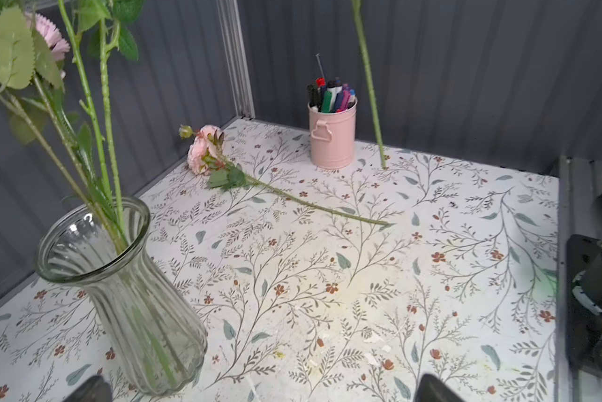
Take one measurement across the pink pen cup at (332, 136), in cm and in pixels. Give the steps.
Actual size ≈ 10.8 cm
Edges: (332, 113), (334, 168)
Apparent size = √((334 - 332)² + (168 - 113)²) = 55 px
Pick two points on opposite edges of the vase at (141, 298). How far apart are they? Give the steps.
Actual size ≈ 21.9 cm
Edges: (69, 212), (200, 367)
Apparent size = √((200 - 69)² + (367 - 212)²) = 203 px
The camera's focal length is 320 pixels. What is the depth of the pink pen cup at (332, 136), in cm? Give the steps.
Depth = focal length · actual size / apparent size = 320 · 10.8 / 55 = 62.8 cm
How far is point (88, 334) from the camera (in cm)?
45.3
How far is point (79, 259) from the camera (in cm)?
29.1
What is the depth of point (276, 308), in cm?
43.9
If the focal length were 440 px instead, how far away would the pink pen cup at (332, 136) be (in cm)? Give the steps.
Depth = focal length · actual size / apparent size = 440 · 10.8 / 55 = 86.4 cm
